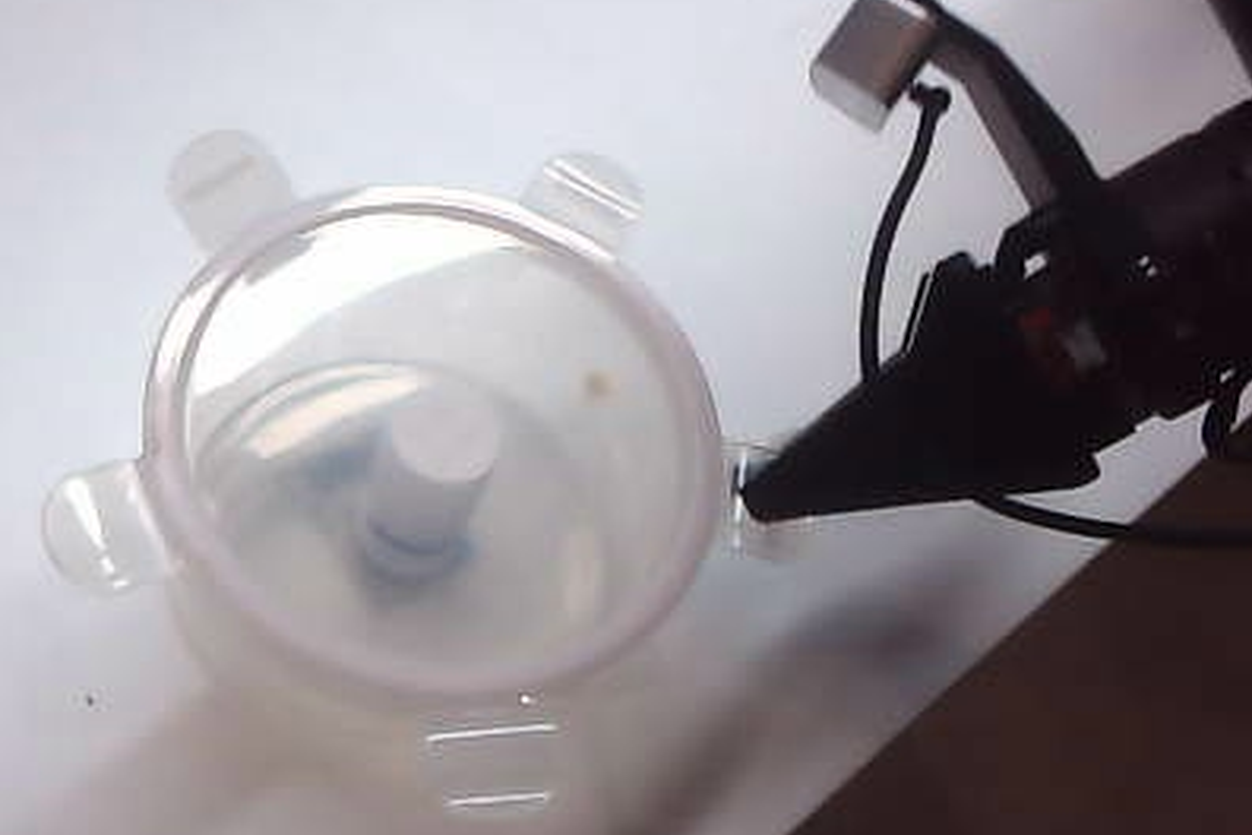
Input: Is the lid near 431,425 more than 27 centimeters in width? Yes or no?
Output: no
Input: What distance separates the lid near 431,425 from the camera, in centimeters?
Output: That's 40.0 centimeters.
